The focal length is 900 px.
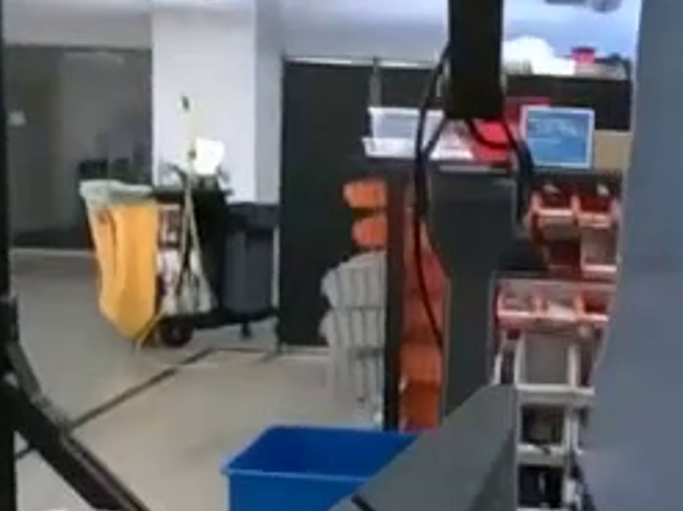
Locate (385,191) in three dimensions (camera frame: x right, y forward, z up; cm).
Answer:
(16.5, 307.9, 21.6)

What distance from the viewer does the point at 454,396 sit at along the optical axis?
27.11 inches

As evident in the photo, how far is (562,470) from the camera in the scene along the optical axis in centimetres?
237.6

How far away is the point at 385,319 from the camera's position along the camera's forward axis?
297.4 cm

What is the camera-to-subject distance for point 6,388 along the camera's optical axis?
74.1 cm

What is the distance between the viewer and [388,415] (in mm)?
2931

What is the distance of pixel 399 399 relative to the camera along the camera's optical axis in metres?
2.940

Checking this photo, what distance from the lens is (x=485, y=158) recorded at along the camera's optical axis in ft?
2.313

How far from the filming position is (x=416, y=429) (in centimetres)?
297.0

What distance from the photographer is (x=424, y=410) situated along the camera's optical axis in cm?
293.6
